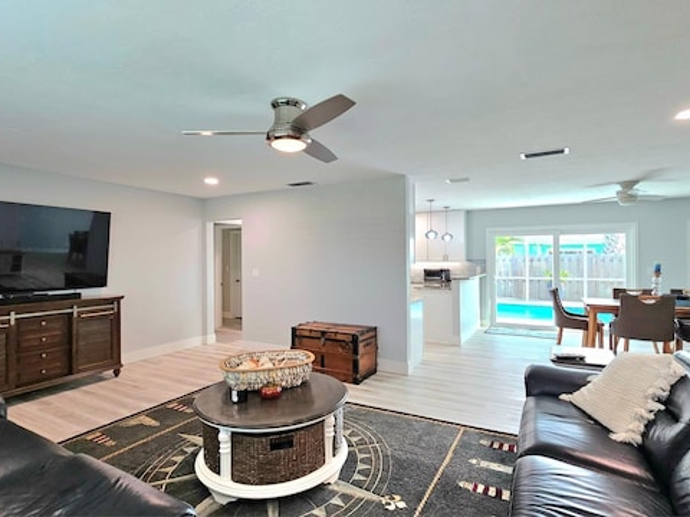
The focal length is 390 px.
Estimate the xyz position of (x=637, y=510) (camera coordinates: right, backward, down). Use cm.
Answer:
(106, -139, 91)

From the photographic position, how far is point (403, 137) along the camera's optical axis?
3.14 meters

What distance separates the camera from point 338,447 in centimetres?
249

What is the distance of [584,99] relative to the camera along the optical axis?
241cm

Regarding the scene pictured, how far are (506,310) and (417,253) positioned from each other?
217 cm

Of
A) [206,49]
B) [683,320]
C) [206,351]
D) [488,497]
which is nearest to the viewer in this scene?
[206,49]

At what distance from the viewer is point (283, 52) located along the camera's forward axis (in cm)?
185

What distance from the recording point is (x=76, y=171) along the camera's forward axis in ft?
14.4

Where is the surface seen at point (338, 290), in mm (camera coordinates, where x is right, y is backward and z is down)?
(-84, -5122, 427)

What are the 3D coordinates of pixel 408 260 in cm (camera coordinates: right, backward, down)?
(77, -467, 3)

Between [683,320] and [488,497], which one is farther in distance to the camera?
[683,320]

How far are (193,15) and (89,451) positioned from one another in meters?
2.89

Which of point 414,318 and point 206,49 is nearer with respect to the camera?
point 206,49

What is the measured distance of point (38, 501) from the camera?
59.0 inches

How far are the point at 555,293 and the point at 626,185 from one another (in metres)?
1.67

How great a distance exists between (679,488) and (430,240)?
22.8 feet

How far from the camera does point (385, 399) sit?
148 inches

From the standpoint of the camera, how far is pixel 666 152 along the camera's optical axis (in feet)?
11.9

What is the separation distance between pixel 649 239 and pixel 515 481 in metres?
6.90

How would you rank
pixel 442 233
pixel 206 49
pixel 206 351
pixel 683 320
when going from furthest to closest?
pixel 442 233, pixel 206 351, pixel 683 320, pixel 206 49

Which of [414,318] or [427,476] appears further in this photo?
[414,318]

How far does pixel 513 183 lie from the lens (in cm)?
510

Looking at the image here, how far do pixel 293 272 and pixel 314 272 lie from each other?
35 cm
